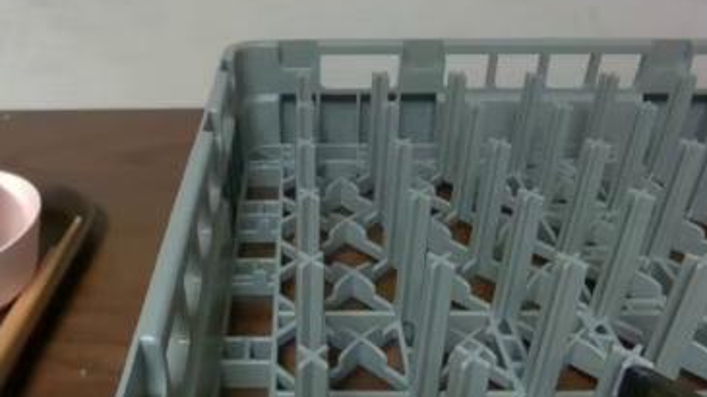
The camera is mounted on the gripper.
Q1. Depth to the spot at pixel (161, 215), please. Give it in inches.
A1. 17.3 in

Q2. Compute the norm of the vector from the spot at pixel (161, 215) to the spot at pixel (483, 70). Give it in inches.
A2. 10.7 in

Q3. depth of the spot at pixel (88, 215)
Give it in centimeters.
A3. 41.5 cm

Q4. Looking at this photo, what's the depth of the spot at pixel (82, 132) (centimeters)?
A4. 55.0 cm

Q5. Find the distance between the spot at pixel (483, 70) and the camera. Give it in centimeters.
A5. 50.5 cm

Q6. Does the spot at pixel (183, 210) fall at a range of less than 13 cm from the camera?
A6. no

